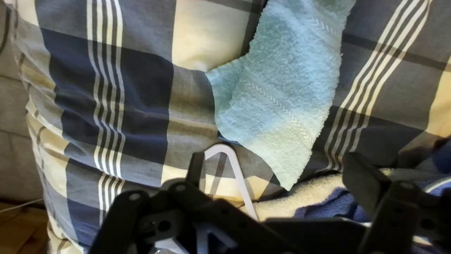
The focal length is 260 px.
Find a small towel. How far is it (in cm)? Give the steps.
Pixel: (285, 92)
Edge pixels: (237, 59), (333, 100)
Apparent span = sqrt((333 - 237)^2 + (100 - 59)^2) = 104 px
Physical span ≈ 10.8 cm
Depth = focal length * physical span / apparent span = 260 * 10.8 / 104 = 27.0 cm
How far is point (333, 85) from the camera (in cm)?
25.6
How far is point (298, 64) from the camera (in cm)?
25.2
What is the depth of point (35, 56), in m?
0.312
